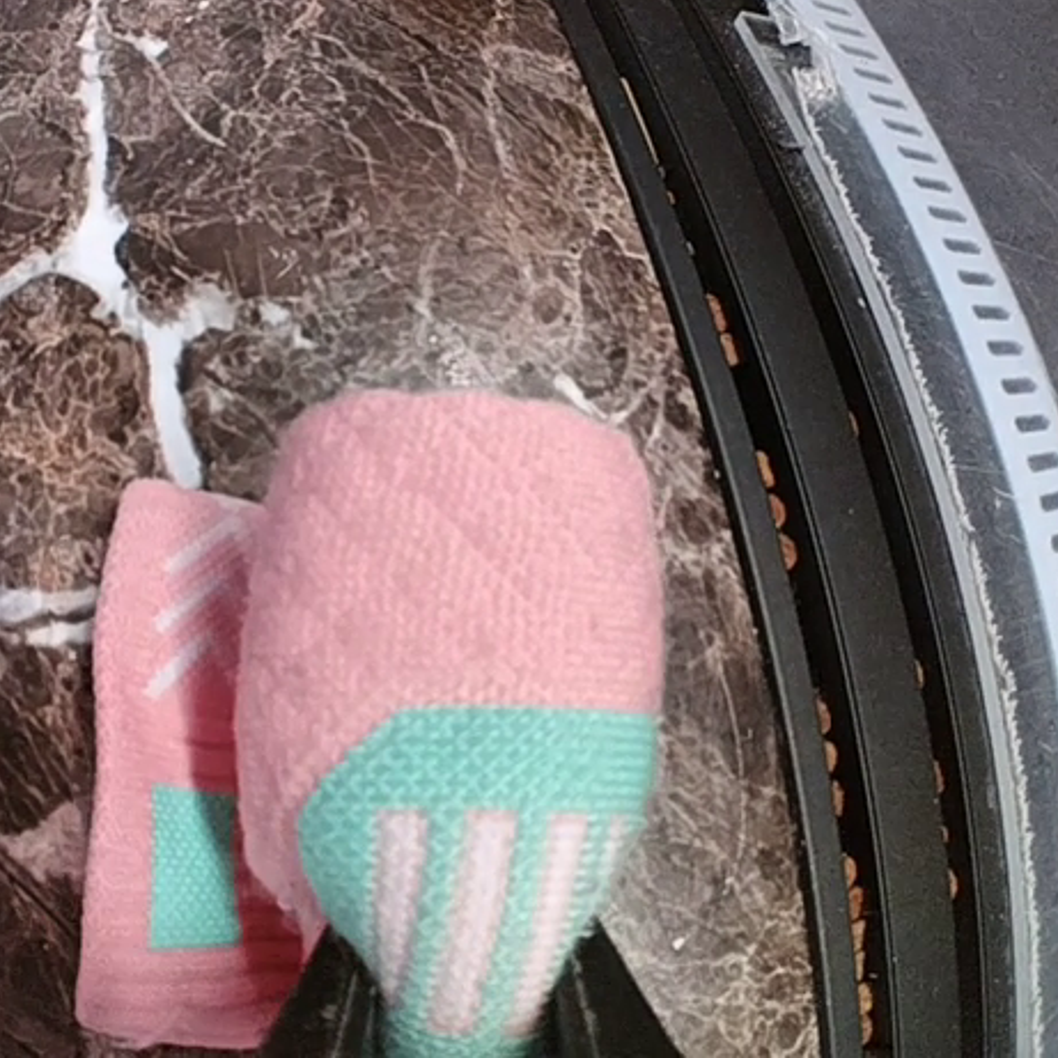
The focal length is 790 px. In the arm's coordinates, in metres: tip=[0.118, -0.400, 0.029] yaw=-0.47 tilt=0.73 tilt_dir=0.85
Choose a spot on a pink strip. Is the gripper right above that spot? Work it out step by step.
Pink strip: at (400, 829)
Spot straight below the gripper: (461, 921)
Error right in the image ≈ -0.011 m
Error up in the image ≈ 0.016 m
Image right, in the arm's axes = (cos(yaw), sin(yaw)) = (cos(-0.47), sin(-0.47)) = (0.892, -0.453)
Image up, in the arm's axes = (-sin(yaw), cos(yaw)) = (0.453, 0.892)
Move = error right · image right + error up · image up = -0.011 · (0.892, -0.453) + 0.016 · (0.453, 0.892) = (-0.003, 0.019) m
Goal = tip + move = (0.118, -0.400) + (-0.003, 0.019) = (0.115, -0.381) m
Length of the move = √((-0.003)² + 0.019²) = 0.019 m
Lined up (within 0.02 m)? 0.019 < 0.02, so yes
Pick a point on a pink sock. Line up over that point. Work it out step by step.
Pink sock: at (191, 953)
Spot straight below the gripper: (461, 921)
Error right in the image ≈ -0.035 m
Error up in the image ≈ -0.008 m
Image right, in the arm's axes = (cos(yaw), sin(yaw)) = (cos(-0.47), sin(-0.47)) = (0.892, -0.453)
Image up, in the arm's axes = (-sin(yaw), cos(yaw)) = (0.453, 0.892)
Move = error right · image right + error up · image up = -0.035 · (0.892, -0.453) + (-0.008) · (0.453, 0.892) = (-0.035, 0.009) m
Goal = tip + move = (0.118, -0.400) + (-0.035, 0.009) = (0.083, -0.391) m
Length of the move = √((-0.035)² + 0.009²) = 0.036 m
Lined up before moving (within 0.02 m)? 0.036 ≥ 0.02, so no
